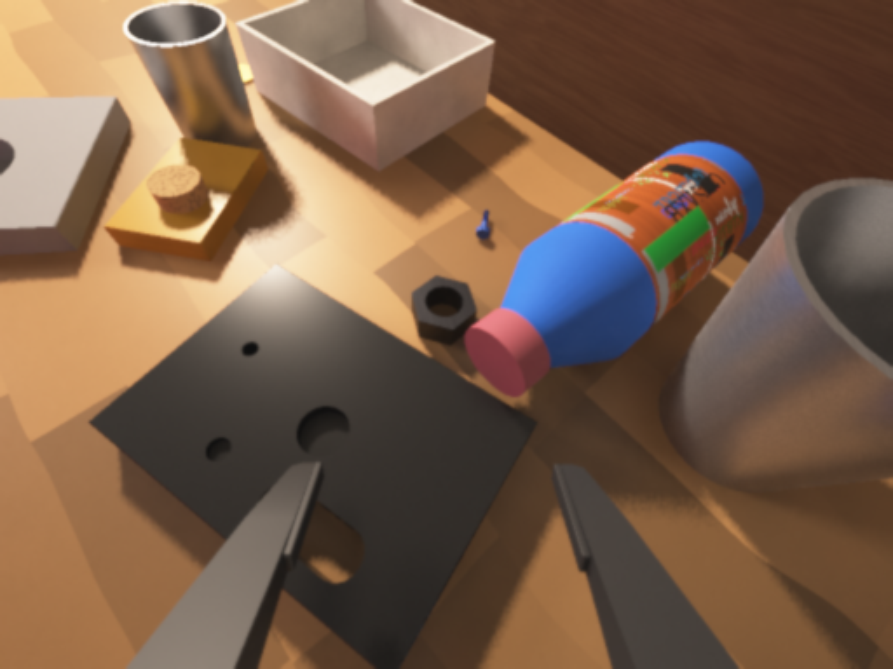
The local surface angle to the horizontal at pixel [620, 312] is 53 deg.
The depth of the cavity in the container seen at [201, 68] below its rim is 5.0 centimeters.
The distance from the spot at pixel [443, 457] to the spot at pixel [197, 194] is 16.9 centimeters.
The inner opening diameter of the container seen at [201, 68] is 4.3 centimeters.
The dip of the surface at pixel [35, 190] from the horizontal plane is 0 deg.
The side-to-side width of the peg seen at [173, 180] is 2.3 centimeters.
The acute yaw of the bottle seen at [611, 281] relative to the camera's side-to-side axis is 41 deg.
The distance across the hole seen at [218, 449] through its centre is 0.8 centimeters.
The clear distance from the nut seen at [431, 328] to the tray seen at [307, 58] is 9.3 centimeters.
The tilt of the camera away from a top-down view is 32 deg.
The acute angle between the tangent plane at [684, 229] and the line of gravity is 63 deg.
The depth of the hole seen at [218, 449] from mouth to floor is 0.3 centimeters.
